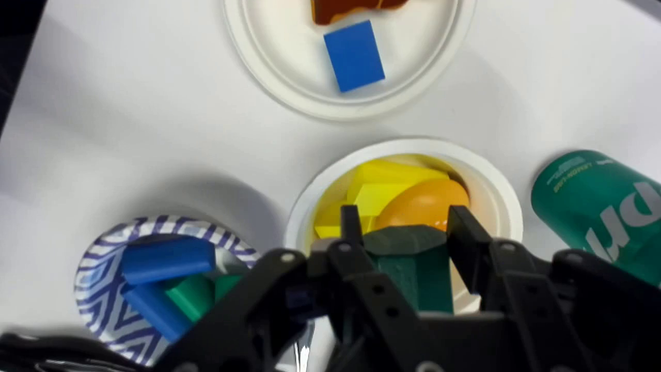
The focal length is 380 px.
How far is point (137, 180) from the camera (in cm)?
28.8
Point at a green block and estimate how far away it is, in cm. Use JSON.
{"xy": [189, 291], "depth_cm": 29.4}
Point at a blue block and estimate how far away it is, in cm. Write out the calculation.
Position in the image: (349, 42)
Edges: (346, 27), (364, 85)
Span in the image = √((364 - 346)² + (85 - 27)²) = 61 px
Physical span ≈ 3.7 cm
Depth = focal length × physical span / span in the image = 380 × 3.7 / 61 = 23.0 cm
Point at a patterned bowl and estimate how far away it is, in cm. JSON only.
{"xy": [120, 327], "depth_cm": 29.8}
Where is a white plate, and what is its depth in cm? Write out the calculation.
Position in the image: (421, 30)
Edges: (242, 60), (451, 60)
Span in the image = 451 - 242 = 209 px
Physical span ≈ 13.9 cm
Depth = focal length × physical span / span in the image = 380 × 13.9 / 209 = 25.3 cm
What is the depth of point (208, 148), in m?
0.279
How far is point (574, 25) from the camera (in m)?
0.257
